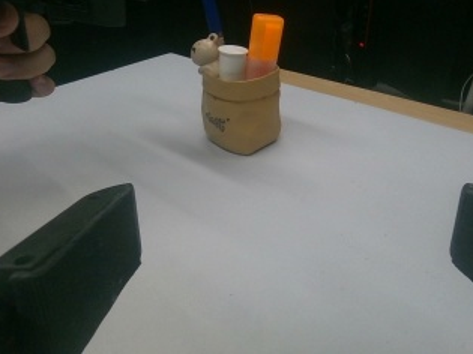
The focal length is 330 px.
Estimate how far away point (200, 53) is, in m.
0.298
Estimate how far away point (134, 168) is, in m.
0.316
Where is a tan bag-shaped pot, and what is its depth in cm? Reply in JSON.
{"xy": [239, 116], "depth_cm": 30.3}
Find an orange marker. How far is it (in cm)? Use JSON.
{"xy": [265, 39], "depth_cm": 28.1}
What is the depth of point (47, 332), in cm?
5.6
